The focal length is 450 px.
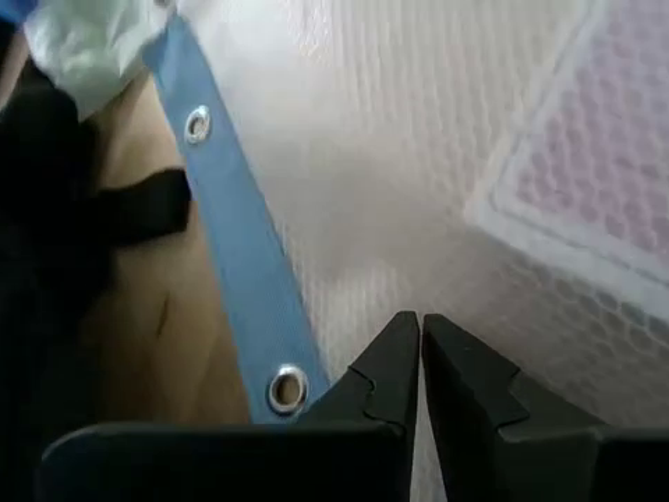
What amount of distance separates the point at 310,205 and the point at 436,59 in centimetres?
5.2

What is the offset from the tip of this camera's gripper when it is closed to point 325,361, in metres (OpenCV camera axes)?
(-0.023, 0.009, 0.011)

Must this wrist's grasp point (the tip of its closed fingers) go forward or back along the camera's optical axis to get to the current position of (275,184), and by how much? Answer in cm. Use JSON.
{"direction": "forward", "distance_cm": 3.4}

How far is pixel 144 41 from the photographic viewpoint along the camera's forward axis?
20.8 centimetres

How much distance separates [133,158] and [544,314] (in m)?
0.178

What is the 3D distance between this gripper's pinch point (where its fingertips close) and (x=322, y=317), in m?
0.028

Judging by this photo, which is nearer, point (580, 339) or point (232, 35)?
point (580, 339)

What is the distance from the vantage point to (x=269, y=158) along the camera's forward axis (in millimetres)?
145

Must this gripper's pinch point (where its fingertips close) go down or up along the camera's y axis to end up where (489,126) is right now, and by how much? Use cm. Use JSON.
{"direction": "up", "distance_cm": 4.7}

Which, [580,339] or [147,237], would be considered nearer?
[580,339]

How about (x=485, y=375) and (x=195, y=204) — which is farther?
(x=195, y=204)

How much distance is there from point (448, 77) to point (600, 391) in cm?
7.6

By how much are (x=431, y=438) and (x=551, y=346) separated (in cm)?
3.2

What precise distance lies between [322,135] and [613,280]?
0.086 metres

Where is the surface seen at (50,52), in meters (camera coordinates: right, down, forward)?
(-0.136, -0.096, 0.231)

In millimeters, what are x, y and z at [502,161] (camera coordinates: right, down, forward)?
(36, -19, 93)

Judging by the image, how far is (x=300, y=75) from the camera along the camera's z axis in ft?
0.462

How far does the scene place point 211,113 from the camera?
168 mm

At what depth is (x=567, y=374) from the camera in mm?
82

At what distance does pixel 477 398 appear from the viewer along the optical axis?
0.064 metres

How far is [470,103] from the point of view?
101 millimetres

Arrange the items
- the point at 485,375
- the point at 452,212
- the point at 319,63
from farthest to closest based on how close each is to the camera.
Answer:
the point at 319,63, the point at 452,212, the point at 485,375

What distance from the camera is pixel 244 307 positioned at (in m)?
0.140

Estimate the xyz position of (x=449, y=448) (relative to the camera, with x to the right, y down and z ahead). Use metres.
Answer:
(0.021, 0.036, 0.080)

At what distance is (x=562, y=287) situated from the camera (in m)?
0.082

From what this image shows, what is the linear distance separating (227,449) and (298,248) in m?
0.099

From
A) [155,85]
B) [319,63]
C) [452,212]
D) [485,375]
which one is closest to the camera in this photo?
[485,375]
